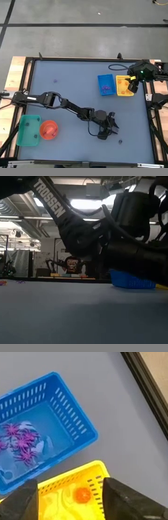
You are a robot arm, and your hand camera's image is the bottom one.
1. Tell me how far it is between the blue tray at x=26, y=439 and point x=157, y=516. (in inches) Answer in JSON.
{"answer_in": 11.8}
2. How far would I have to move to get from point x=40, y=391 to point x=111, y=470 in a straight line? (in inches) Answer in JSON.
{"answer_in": 6.4}
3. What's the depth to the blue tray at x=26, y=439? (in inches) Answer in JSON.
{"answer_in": 13.8}
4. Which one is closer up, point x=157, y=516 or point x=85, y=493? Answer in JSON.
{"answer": "point x=157, y=516"}
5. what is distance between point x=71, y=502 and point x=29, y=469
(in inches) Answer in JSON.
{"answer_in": 3.1}
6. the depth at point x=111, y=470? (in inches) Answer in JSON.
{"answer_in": 14.9}
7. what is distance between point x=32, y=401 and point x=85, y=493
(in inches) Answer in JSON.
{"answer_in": 6.2}
